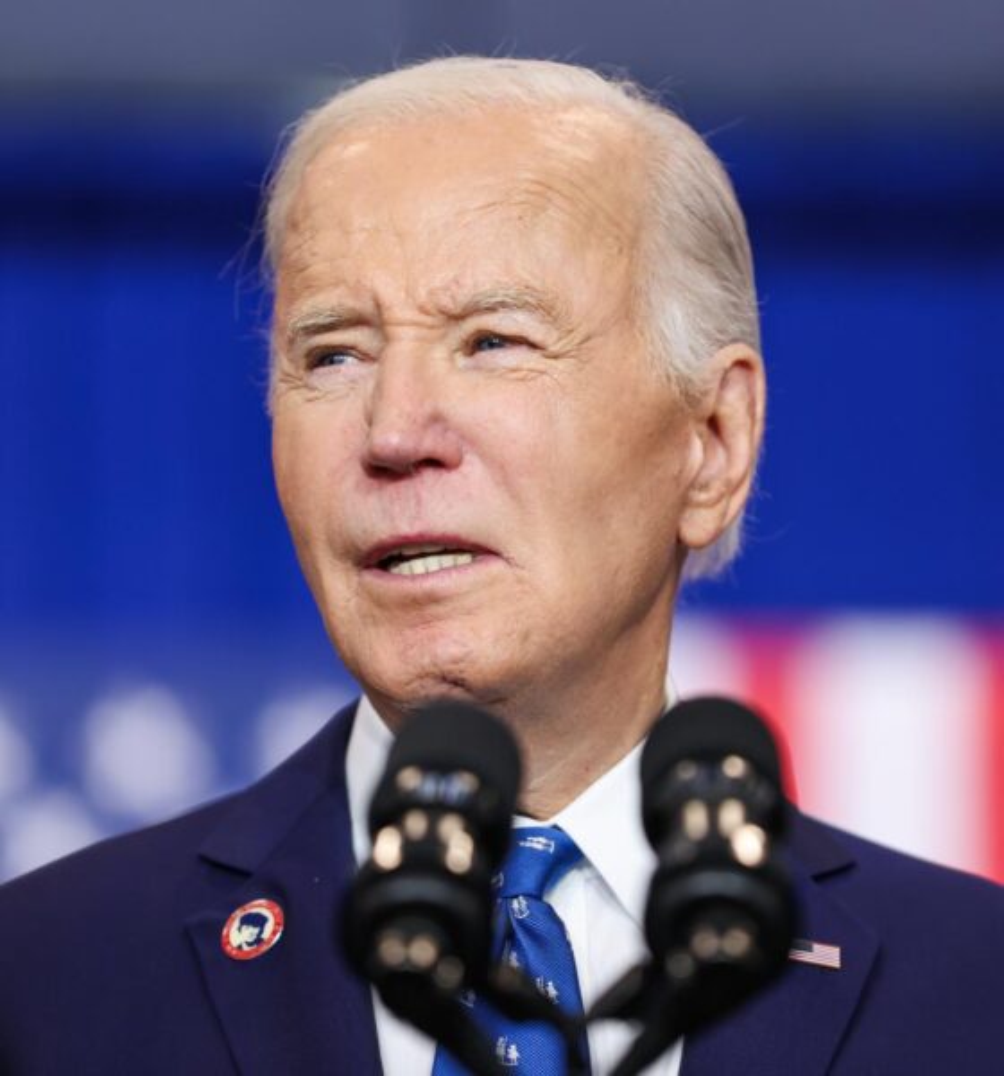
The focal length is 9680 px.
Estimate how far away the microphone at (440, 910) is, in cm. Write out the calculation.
Edge pixels: (449, 700), (426, 1037)
Real size across the view ≈ 11.5 cm
Size in pixels = √((449 − 426)² + (1037 − 700)²) = 338 px
Distance = focal length × real size / size in pixels = 9680 × 11.5 / 338 = 329.3 cm
